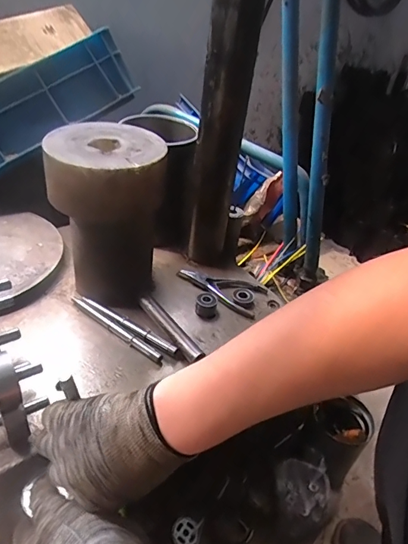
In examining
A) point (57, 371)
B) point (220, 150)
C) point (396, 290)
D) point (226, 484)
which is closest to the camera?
point (396, 290)

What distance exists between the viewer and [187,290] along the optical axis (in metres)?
0.65

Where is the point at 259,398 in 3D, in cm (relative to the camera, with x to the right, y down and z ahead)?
(4.3, 9.7, 32.8)

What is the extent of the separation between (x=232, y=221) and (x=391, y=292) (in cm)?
43.6

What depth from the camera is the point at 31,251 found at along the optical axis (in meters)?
0.66

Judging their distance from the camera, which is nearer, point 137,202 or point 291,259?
point 137,202

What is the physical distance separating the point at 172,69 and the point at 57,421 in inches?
38.33

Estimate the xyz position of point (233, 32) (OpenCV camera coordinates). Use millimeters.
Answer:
(36, -290, 519)

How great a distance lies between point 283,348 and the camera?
320 millimetres

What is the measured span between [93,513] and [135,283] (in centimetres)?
30.7

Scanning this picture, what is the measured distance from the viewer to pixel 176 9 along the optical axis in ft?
3.36

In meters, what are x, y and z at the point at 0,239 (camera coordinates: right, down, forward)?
(-0.319, -0.051, 0.673)

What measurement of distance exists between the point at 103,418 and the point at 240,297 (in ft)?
1.09

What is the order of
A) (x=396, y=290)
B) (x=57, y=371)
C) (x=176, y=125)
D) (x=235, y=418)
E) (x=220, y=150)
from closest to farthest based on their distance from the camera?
(x=396, y=290)
(x=235, y=418)
(x=57, y=371)
(x=220, y=150)
(x=176, y=125)

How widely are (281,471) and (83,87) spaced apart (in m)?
0.78

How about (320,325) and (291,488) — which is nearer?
(320,325)

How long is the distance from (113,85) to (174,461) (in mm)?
670

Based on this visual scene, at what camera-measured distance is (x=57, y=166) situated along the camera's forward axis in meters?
0.48

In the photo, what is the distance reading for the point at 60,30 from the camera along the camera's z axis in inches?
30.20

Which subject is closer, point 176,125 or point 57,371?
point 57,371

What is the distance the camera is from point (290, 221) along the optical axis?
797mm

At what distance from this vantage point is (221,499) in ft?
2.67

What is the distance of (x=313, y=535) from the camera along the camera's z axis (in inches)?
30.95
